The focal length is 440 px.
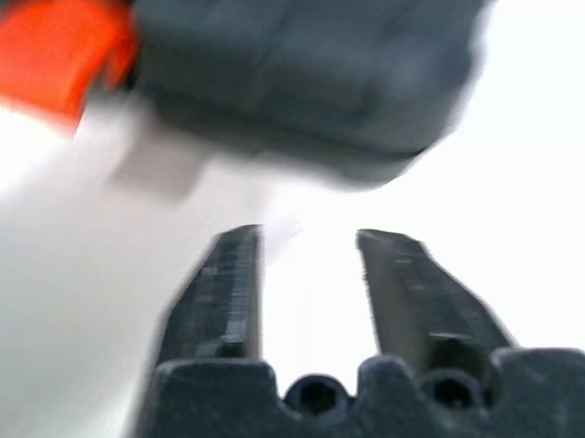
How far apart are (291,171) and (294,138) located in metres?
0.03

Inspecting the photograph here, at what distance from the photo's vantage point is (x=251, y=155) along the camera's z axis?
6.43 inches

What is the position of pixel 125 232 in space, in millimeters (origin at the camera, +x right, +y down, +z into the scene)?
(-58, 5, 153)

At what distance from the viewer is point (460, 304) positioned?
73mm

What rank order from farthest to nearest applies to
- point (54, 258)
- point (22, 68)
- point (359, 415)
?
point (54, 258), point (22, 68), point (359, 415)

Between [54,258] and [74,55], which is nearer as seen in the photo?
[74,55]

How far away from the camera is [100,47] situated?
0.11 metres

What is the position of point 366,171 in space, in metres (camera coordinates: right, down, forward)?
(0.025, -0.016, 0.149)

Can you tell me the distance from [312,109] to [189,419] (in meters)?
0.10

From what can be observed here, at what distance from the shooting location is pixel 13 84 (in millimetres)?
105

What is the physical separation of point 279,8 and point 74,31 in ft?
0.18

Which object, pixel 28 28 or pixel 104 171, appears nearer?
pixel 28 28

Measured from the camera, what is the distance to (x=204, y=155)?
166mm

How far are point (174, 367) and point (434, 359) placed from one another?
40mm

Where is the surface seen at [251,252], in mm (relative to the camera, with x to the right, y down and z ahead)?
(-8, 7, 88)

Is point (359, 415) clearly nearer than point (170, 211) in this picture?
Yes

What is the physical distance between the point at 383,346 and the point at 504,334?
0.03m

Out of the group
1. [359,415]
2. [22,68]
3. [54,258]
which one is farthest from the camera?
[54,258]

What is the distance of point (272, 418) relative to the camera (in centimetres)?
5.2

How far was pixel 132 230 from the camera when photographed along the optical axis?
0.15m

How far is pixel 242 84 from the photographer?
0.419 ft

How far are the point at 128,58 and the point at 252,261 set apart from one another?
0.255ft

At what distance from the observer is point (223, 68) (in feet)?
0.41
